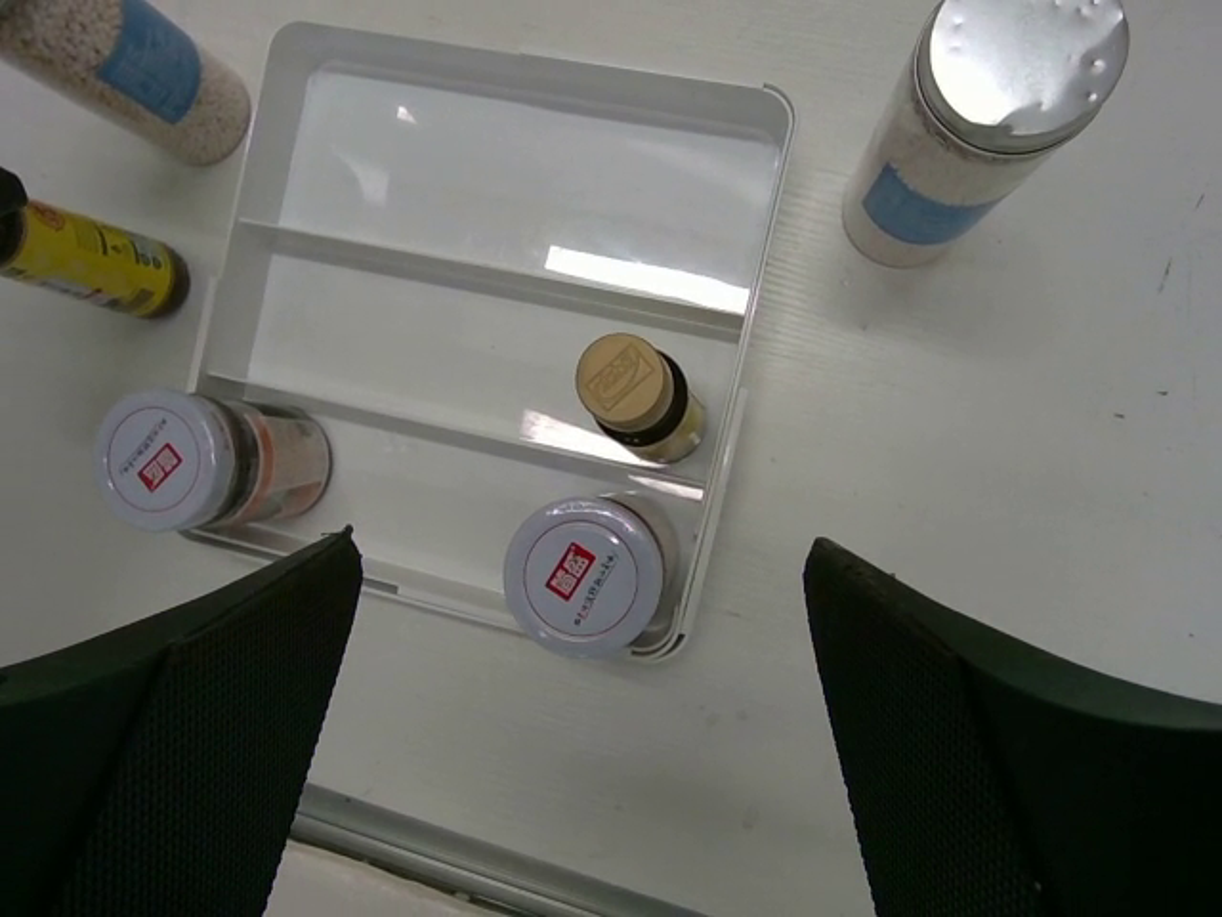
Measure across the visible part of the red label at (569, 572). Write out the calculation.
Actual size ≈ 2.1 cm
Opposite edges: (555, 593), (585, 549)
Size in the image = √((585 - 555)² + (593 - 549)²) = 53 px
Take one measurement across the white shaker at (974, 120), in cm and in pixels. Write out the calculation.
Actual size ≈ 5.2 cm
Opposite edges: (899, 84), (1047, 155)
Size in the image = √((1047 - 899)² + (155 - 84)²) = 164 px
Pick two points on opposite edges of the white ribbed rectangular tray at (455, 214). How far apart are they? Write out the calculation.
Actual size ≈ 28.2 cm
Opposite edges: (422, 606), (537, 58)
Size in the image = √((537 - 422)² + (606 - 58)²) = 560 px
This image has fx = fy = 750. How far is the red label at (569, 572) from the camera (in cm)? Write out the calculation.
Depth = focal length × actual size / size in the image = 750 × 2.1 / 53 = 29.7 cm
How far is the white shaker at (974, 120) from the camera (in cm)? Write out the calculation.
Depth = focal length × actual size / size in the image = 750 × 5.2 / 164 = 23.8 cm
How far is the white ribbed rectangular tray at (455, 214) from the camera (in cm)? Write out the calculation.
Depth = focal length × actual size / size in the image = 750 × 28.2 / 560 = 37.8 cm
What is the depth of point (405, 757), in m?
0.405
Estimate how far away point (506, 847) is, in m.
0.399
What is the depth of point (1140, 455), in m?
0.353
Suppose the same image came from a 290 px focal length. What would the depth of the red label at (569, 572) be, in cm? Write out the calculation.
Depth = focal length × actual size / size in the image = 290 × 2.1 / 53 = 11.5 cm
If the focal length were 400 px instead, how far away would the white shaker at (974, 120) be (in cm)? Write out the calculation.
Depth = focal length × actual size / size in the image = 400 × 5.2 / 164 = 12.7 cm
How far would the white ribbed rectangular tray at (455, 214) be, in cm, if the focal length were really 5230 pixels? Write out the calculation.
Depth = focal length × actual size / size in the image = 5230 × 28.2 / 560 = 263.4 cm
